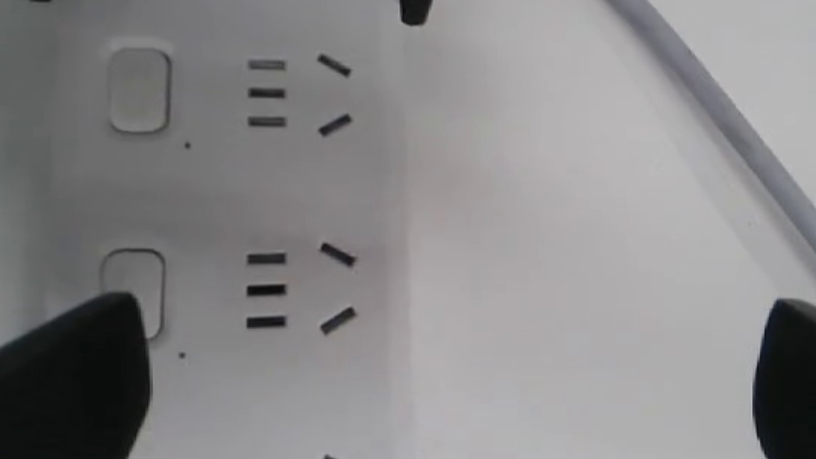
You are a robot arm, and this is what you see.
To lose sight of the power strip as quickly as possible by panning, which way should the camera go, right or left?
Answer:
Right.
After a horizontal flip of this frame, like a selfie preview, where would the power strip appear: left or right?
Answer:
Right.
